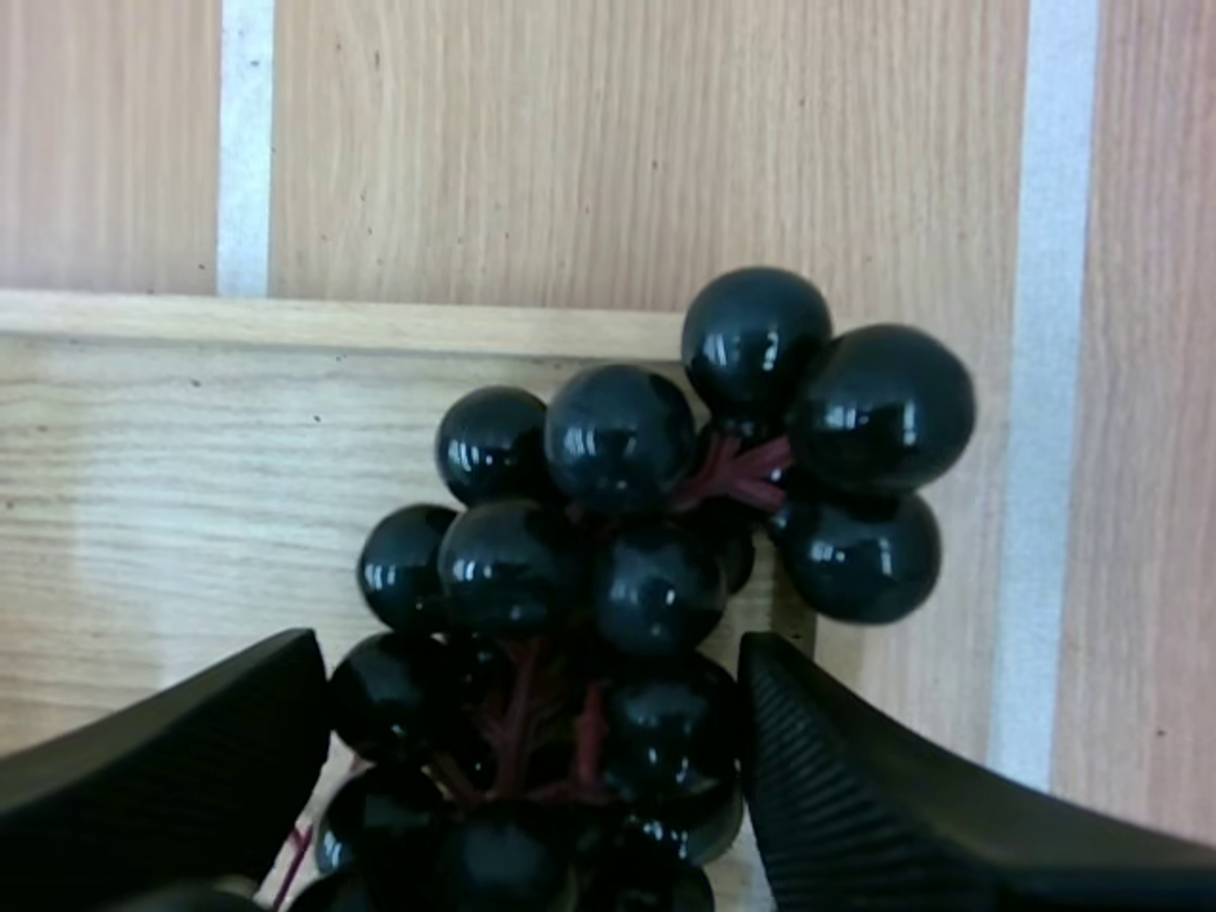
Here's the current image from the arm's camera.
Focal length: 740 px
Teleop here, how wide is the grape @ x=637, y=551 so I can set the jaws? 18 millimeters
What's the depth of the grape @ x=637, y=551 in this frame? 95 millimeters
